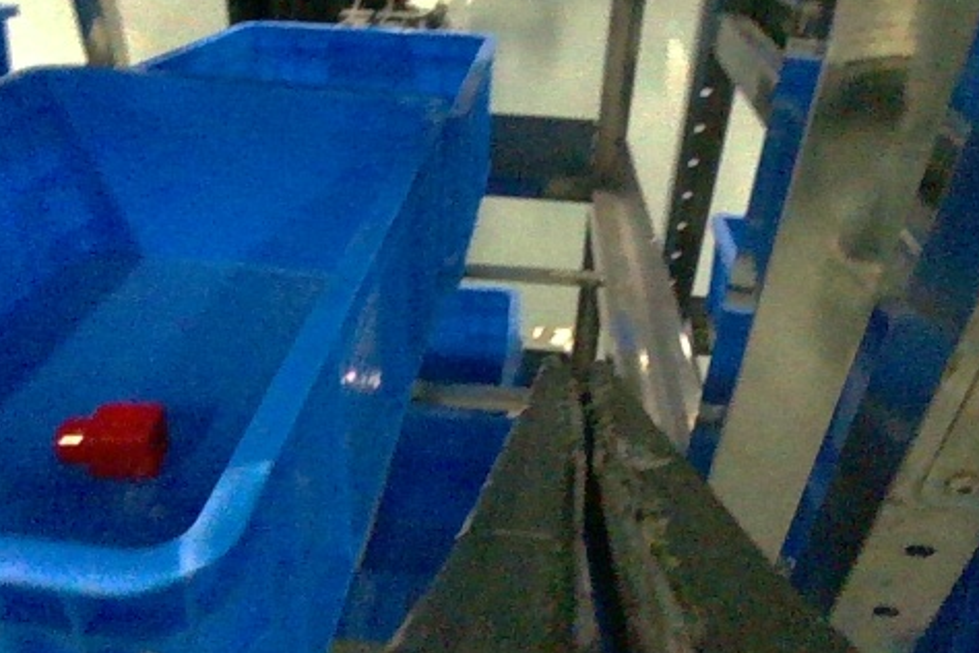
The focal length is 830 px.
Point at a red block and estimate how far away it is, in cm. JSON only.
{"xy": [112, 443], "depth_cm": 46.9}
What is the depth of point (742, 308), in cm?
29.5
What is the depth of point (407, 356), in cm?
53.2
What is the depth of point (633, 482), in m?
0.077
